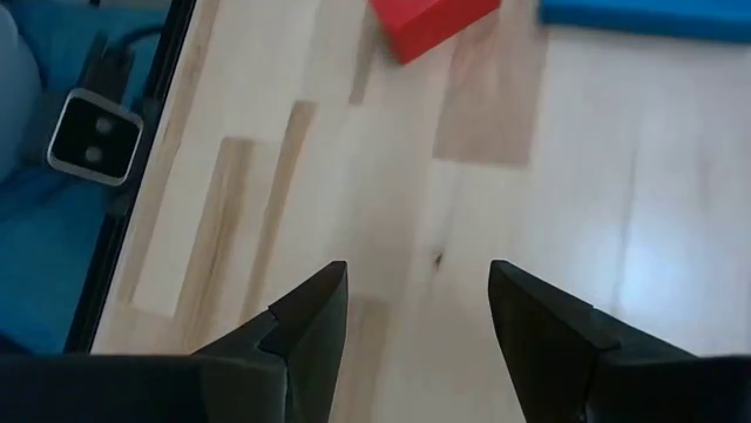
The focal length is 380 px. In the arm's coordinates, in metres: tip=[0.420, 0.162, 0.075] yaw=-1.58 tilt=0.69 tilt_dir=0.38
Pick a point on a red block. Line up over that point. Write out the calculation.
Red block: pixel (420, 22)
Where the gripper would land: (451, 294)
Error right in the picture ≈ -0.005 m
Error up in the picture ≈ 0.126 m
Picture right, in the arm's axes = (cos(yaw), sin(yaw)) = (cos(-1.58), sin(-1.58)) = (-0.009, -1.000)
Picture up, in the arm's axes = (-sin(yaw), cos(yaw)) = (1.000, -0.009)
Move = error right * picture right + error up * picture up = -0.005 * (-0.009, -1.000) + 0.126 * (1.000, -0.009) = (0.126, 0.004) m
New position = tip + move = (0.420, 0.162) + (0.126, 0.004) = (0.546, 0.166) m
Length of the move = sqrt(0.126^2 + 0.004^2) = 0.126 m
Lined up to begin with (within 0.02 m)? 0.126 >= 0.02, so no
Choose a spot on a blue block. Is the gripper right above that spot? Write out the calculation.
Blue block: pixel (708, 19)
Where the gripper would land: (451, 294)
Error right in the picture ≈ 0.112 m
Error up in the picture ≈ 0.108 m
Picture right, in the arm's axes = (cos(yaw), sin(yaw)) = (cos(-1.58), sin(-1.58)) = (-0.009, -1.000)
Picture up, in the arm's axes = (-sin(yaw), cos(yaw)) = (1.000, -0.009)
Move = error right * picture right + error up * picture up = 0.112 * (-0.009, -1.000) + 0.108 * (1.000, -0.009) = (0.107, -0.113) m
New position = tip + move = (0.420, 0.162) + (0.107, -0.113) = (0.527, 0.049) m
Length of the move = sqrt(0.107^2 + (-0.113)^2) = 0.156 m
Lined up (within 0.02 m)? 0.156 >= 0.02, so no
